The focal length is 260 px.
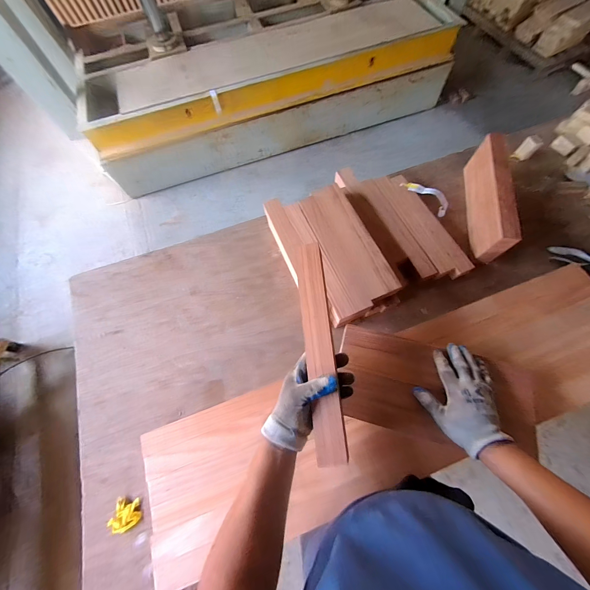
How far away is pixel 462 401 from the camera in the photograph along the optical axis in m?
0.47

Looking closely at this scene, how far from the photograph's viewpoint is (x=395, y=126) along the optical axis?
1.80 meters

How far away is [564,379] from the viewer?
1.805 ft

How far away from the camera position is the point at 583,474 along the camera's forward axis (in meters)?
1.08

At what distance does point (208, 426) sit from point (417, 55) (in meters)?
2.13

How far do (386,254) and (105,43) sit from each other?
2.47 meters

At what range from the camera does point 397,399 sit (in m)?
0.52

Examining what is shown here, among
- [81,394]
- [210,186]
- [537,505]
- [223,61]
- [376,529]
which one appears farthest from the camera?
[210,186]

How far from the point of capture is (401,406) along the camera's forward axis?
1.678 ft

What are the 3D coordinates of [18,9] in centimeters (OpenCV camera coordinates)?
(-138.3, -142.7, 128.4)

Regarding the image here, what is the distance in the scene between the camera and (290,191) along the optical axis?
1.82 m

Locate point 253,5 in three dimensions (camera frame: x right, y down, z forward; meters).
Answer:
(-0.301, -2.092, 1.857)

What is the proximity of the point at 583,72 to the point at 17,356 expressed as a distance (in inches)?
145.75

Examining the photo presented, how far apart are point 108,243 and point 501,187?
6.988ft

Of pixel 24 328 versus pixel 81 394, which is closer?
pixel 81 394

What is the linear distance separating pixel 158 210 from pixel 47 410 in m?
1.37

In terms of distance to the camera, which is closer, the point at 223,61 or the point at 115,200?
the point at 223,61

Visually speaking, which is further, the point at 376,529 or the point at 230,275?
the point at 230,275

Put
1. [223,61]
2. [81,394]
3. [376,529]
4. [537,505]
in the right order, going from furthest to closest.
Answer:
[223,61], [81,394], [537,505], [376,529]

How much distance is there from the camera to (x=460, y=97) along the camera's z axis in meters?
1.84

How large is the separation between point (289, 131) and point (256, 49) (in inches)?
18.04

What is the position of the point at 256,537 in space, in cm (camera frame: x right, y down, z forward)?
(-5.1, 31.7, 33.6)

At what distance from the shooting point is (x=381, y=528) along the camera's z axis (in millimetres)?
315
